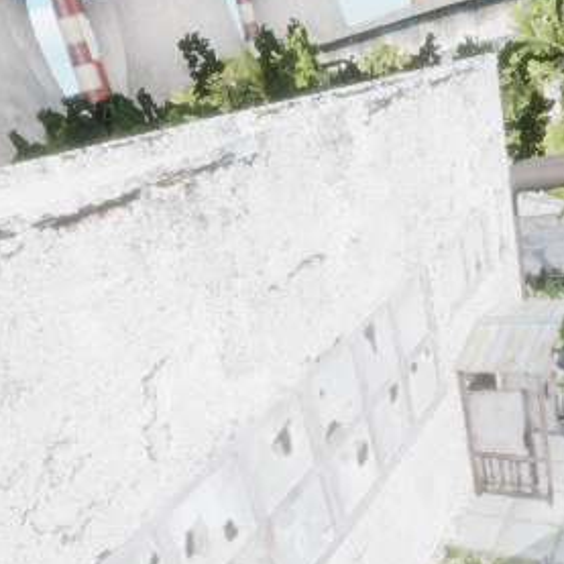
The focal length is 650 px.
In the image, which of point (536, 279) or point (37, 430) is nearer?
point (37, 430)

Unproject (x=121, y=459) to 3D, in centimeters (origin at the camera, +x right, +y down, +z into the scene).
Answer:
(-136, 153, 550)

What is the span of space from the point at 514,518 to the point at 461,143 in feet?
23.5

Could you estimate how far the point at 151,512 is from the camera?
5733 millimetres

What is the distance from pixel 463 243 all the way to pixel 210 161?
7.17m

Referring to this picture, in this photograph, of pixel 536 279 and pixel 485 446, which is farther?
pixel 536 279

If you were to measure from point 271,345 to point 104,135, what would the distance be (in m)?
30.2

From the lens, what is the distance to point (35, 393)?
4.91m

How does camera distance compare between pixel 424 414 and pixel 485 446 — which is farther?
pixel 485 446

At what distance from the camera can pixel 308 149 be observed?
26.6ft

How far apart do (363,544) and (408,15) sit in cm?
3354

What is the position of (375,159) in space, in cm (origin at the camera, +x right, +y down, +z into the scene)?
(137, -170, 954)

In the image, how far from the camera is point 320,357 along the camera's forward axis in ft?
26.7

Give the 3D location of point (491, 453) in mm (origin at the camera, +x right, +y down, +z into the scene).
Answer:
(4100, 3346, 12146)

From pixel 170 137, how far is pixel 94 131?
15365 mm

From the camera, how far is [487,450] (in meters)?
12.6

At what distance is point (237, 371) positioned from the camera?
268 inches

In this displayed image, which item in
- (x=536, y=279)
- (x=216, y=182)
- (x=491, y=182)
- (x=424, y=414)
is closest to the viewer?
(x=216, y=182)

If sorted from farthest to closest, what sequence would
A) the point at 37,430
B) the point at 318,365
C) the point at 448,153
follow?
the point at 448,153 > the point at 318,365 > the point at 37,430

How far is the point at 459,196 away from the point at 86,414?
893 cm

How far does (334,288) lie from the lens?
27.8 ft

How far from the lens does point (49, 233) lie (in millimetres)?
5127

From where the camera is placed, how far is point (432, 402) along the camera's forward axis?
36.7ft
